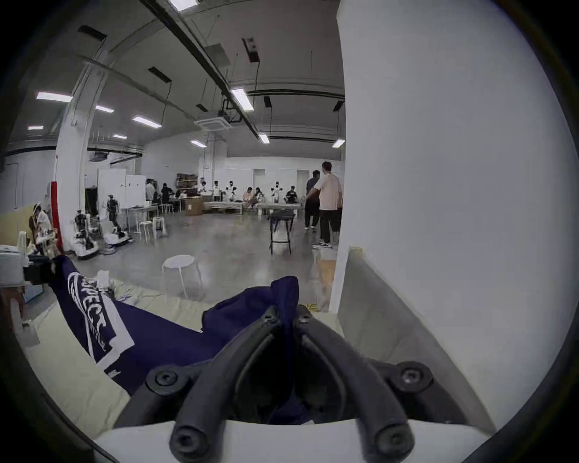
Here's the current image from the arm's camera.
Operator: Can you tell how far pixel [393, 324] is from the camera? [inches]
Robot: 13.6 in
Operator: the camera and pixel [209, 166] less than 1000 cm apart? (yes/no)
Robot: yes
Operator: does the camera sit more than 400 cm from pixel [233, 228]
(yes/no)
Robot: yes
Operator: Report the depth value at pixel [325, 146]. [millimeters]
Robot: 6667 mm
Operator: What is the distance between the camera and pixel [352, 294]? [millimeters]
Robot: 651 mm
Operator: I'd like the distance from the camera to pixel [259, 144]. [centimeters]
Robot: 665.8 cm
